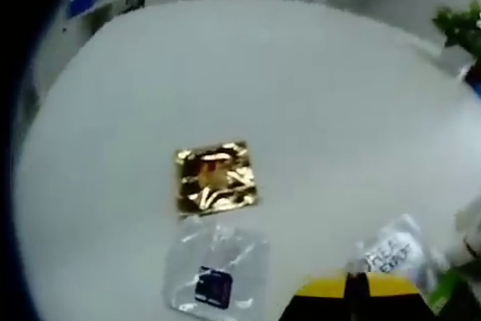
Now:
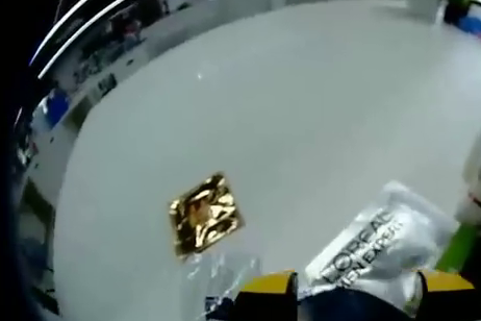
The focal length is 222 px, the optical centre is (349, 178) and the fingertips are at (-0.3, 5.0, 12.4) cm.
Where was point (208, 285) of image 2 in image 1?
[206, 255]
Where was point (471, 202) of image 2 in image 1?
[463, 246]
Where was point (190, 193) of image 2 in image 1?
[204, 149]
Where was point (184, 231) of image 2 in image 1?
[190, 187]
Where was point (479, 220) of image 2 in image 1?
[463, 262]
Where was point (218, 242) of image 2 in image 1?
[226, 212]
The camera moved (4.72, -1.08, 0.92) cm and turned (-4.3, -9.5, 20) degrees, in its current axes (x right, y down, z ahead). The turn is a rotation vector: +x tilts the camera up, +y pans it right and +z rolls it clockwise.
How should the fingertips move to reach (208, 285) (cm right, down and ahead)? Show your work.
Match in image 1: (206, 255)
Lens distortion: too large to triangulate
Depth ≈ 11.5 cm
Right of the camera ≈ -9.6 cm
Down from the camera ≈ 7.3 cm
Offset = (right, down, depth) − fingertips = (-9.6, 7.3, 11.5) − (-0.3, 5.0, 12.4) = (-9.3, 2.3, -0.9) cm
Between the fingers? no
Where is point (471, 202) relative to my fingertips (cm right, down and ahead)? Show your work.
Match in image 1: (463, 246)
Lens distortion: too large to triangulate
Depth ≈ 13.1 cm
Right of the camera ≈ 8.0 cm
Down from the camera ≈ 1.6 cm
Offset = (right, down, depth) − fingertips = (8.0, 1.6, 13.1) − (-0.3, 5.0, 12.4) = (8.3, -3.4, 0.7) cm
Between the fingers? no
